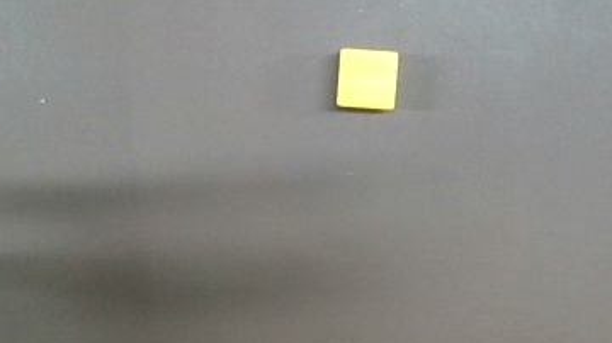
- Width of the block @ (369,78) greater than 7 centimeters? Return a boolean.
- False
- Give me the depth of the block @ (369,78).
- The z-distance from the camera to the block @ (369,78) is 566 millimeters.
